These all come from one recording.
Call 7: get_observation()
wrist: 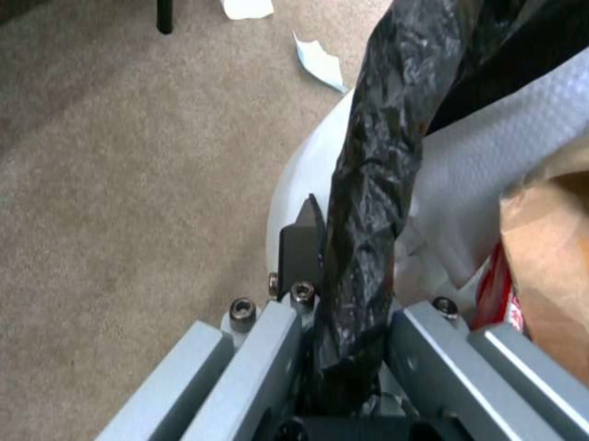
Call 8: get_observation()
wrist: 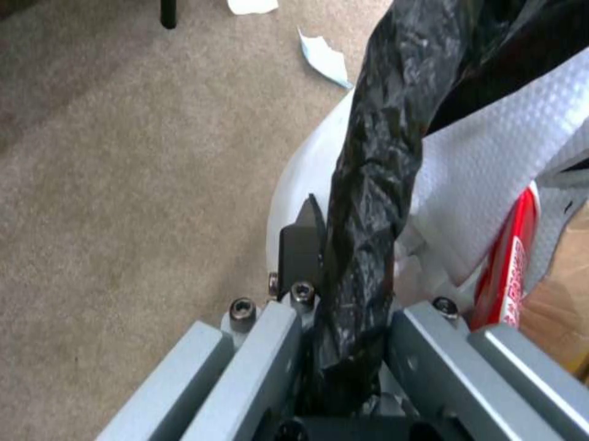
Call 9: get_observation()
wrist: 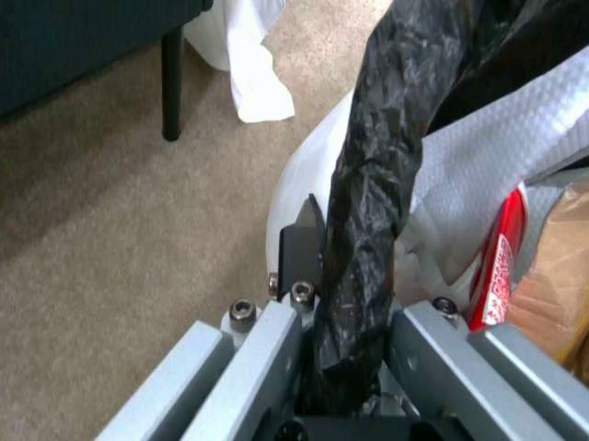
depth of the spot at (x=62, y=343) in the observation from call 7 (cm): 33.8
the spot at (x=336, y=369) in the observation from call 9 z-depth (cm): 7.9
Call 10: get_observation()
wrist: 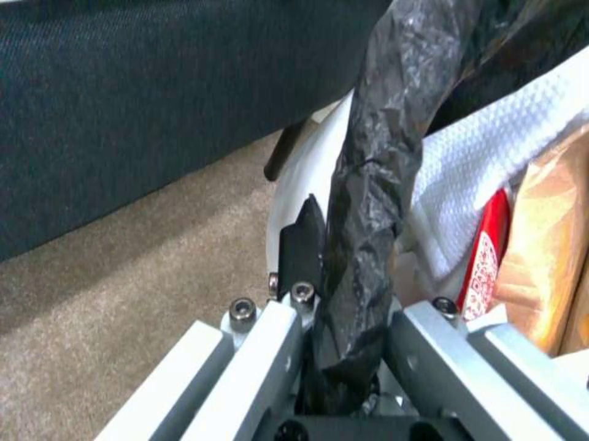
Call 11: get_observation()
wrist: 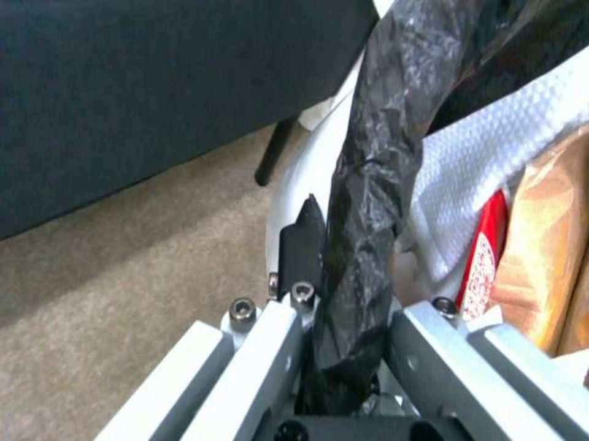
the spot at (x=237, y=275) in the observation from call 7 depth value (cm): 44.1
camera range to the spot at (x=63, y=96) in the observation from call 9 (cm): 42.2
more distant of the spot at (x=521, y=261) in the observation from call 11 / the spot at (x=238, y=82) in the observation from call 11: spot at (x=238, y=82) in the observation from call 11
